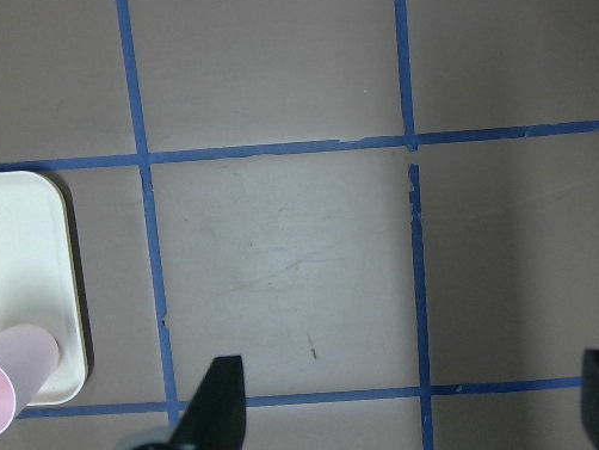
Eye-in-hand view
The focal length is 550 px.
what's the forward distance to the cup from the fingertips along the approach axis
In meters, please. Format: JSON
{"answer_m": 0.284}
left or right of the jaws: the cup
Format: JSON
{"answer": "left"}
